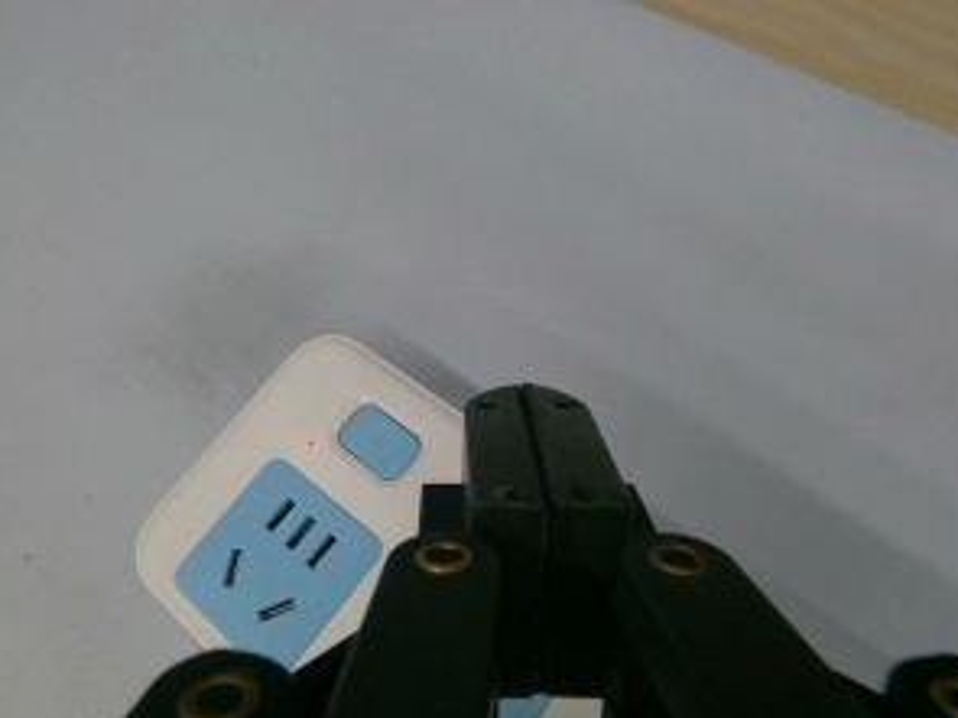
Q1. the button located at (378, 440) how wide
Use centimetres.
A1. 1.1cm, roughly.

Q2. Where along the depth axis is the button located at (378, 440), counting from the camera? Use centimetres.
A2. I'd estimate 15.1cm.

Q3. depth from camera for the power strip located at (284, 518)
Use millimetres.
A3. Approximately 148mm.

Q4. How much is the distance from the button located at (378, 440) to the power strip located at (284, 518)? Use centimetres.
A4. My estimate is 2.6cm.

